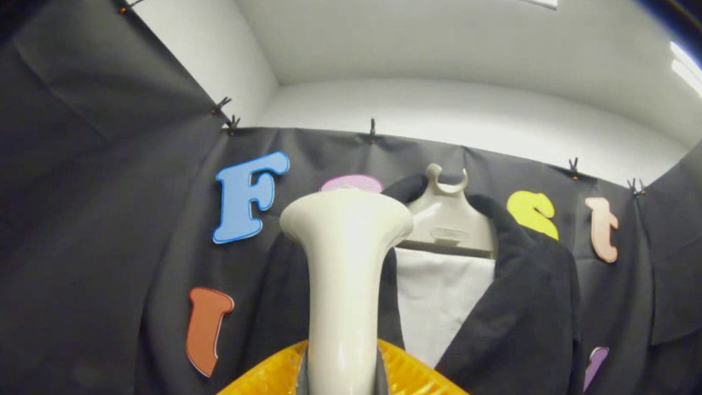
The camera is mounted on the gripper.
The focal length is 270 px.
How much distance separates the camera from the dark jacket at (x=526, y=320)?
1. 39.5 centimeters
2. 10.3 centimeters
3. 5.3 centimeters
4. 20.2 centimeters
4. 20.2 centimeters
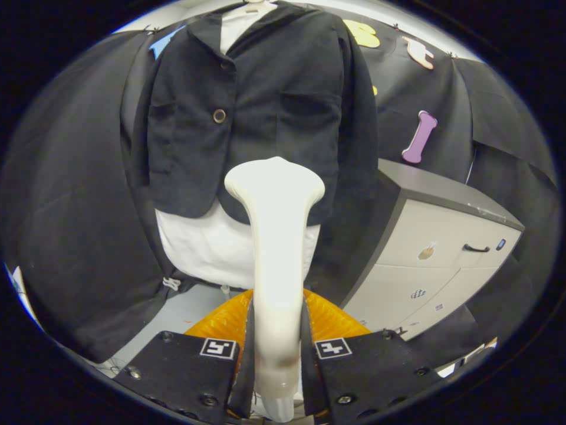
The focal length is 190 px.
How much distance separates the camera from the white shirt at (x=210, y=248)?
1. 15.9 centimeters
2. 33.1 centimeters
2. 33.1 centimeters
